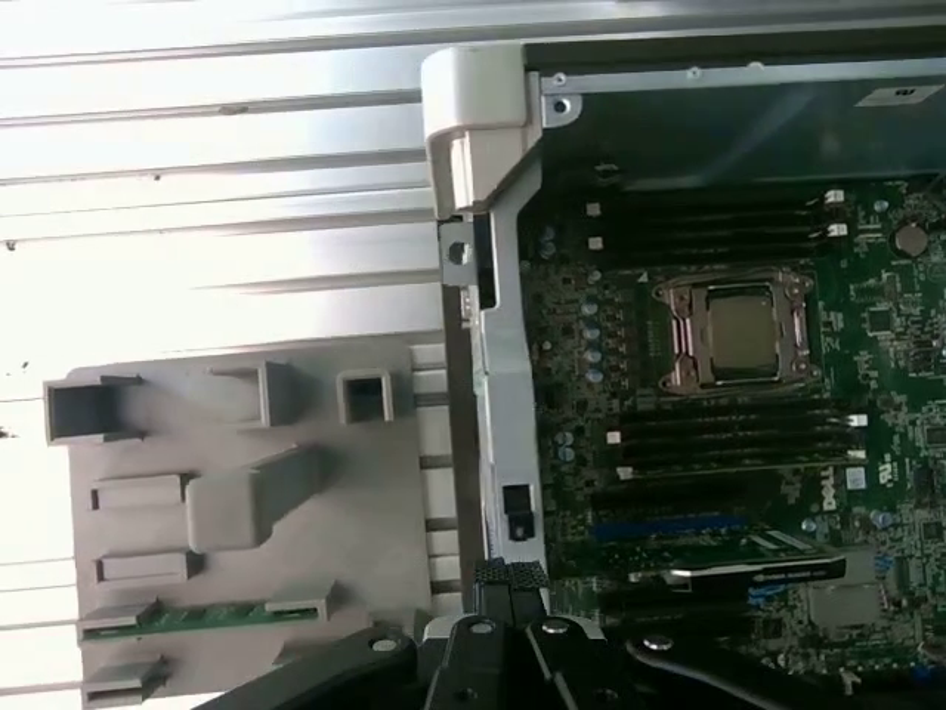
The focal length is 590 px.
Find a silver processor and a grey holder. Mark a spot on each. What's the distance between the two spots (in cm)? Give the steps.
Silver processor: pixel (733, 333), depth ~ 35.5 cm
Grey holder: pixel (309, 414), depth ~ 36.6 cm
Offset in the image plane ~ 26.6 cm
Depth offset = 36.6 - 35.5 = 1.1 cm
Distance = sqrt(offset in the image plane**2 + depth offset**2) = sqrt(26.6**2 + 1.1**2) = 26.6 cm
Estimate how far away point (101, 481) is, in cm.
35.0
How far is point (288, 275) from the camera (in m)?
0.38
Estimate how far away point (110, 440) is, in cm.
33.1
